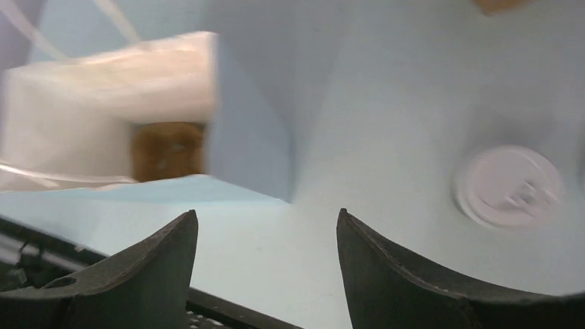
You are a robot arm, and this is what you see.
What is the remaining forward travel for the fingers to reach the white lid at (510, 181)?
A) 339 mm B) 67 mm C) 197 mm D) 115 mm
D)

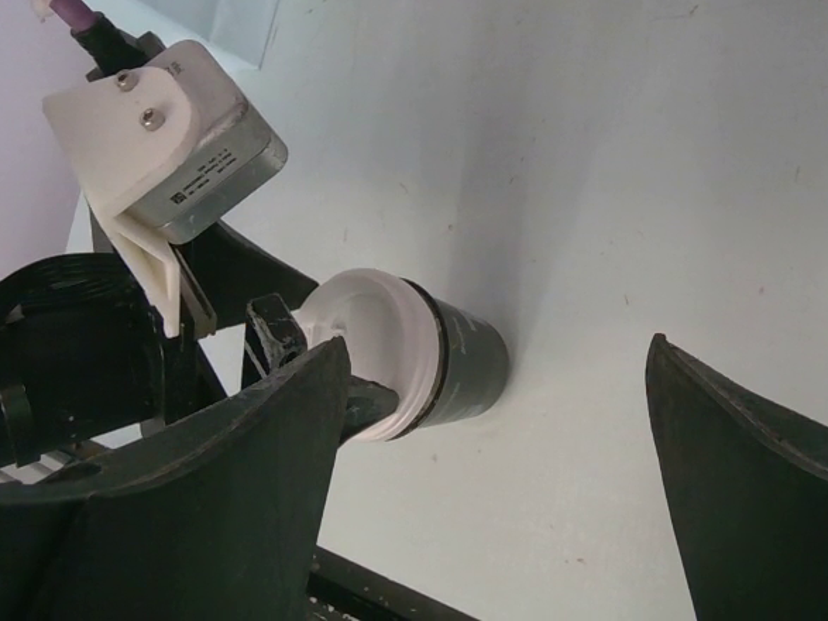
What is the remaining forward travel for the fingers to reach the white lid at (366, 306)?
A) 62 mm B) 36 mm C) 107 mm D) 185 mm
C)

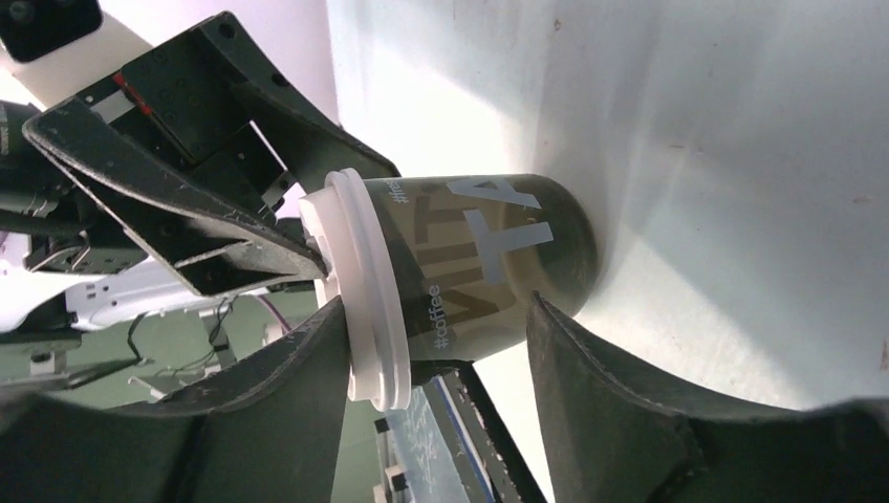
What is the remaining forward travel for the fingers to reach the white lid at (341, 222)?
17 mm

